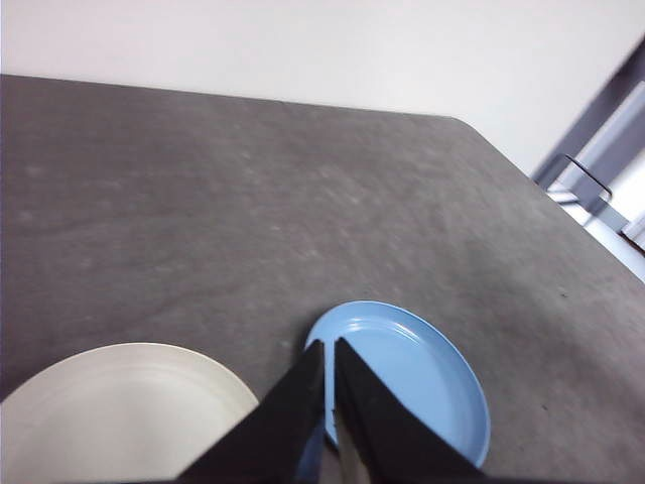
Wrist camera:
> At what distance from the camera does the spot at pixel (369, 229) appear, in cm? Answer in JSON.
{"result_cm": 68.3}
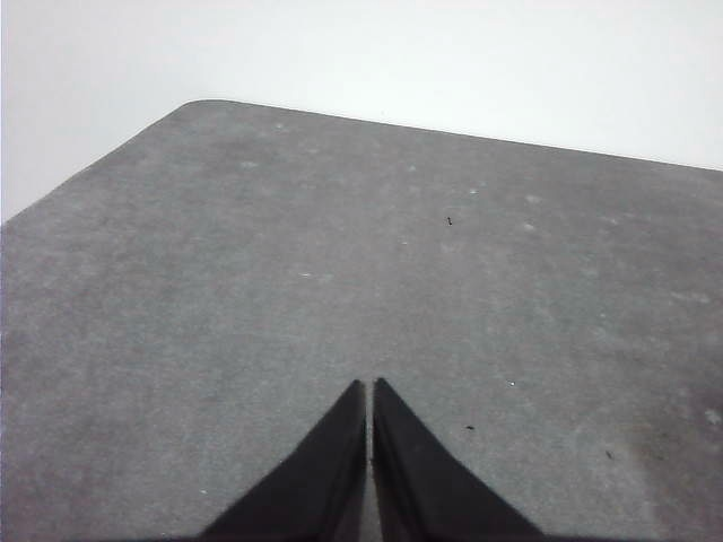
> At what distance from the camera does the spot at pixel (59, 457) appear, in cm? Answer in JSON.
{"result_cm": 23.4}
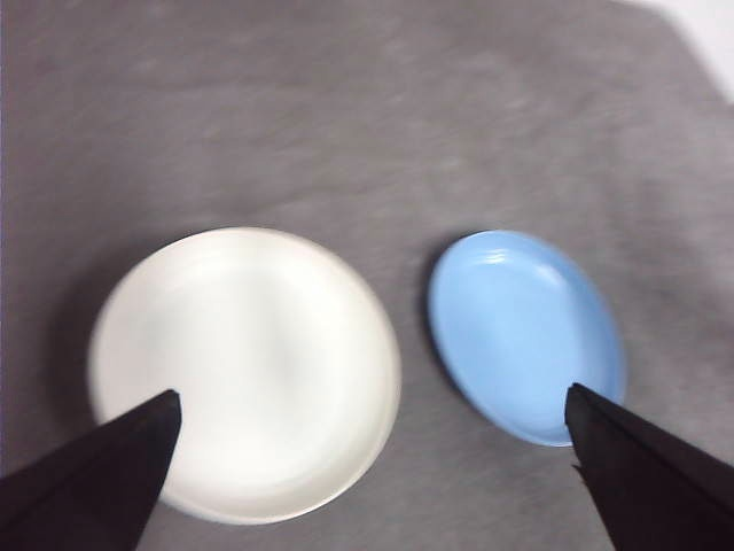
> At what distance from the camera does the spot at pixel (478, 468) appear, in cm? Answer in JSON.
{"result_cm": 41.3}
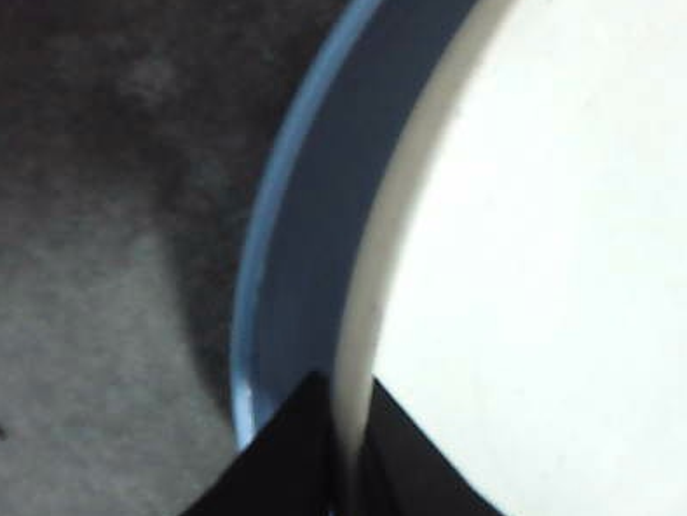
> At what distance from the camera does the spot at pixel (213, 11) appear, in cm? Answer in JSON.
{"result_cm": 14.0}
